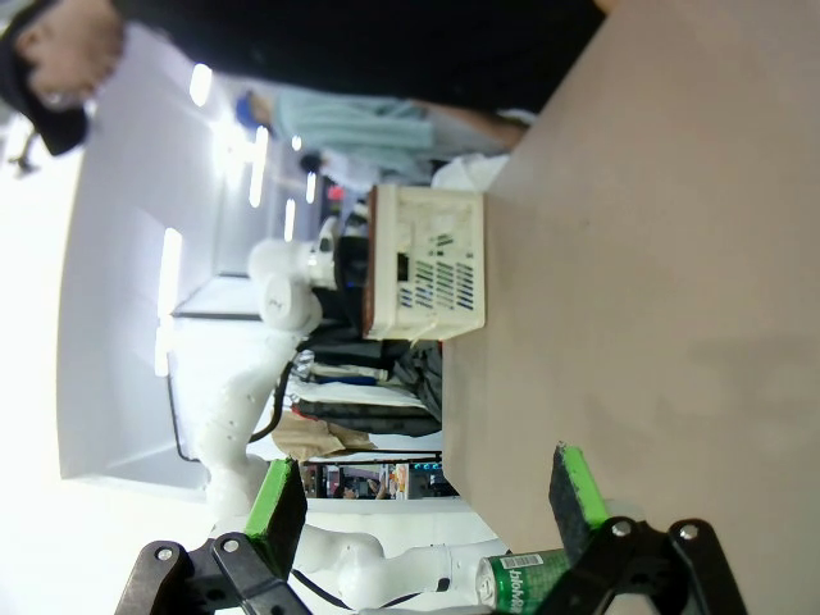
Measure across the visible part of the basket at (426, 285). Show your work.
Real size ≈ 20.4 cm
Opposite edges: (369, 262), (483, 265)
Size in the image = √((483 - 369)² + (265 - 262)²) = 114 px
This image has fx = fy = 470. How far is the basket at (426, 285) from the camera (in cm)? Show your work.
Depth = focal length · real size / size in the image = 470 · 20.4 / 114 = 84.1 cm
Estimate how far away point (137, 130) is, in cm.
252.4
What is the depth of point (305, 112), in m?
1.689
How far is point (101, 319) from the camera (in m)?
2.276
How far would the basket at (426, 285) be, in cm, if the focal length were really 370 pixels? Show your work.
Depth = focal length · real size / size in the image = 370 · 20.4 / 114 = 66.2 cm
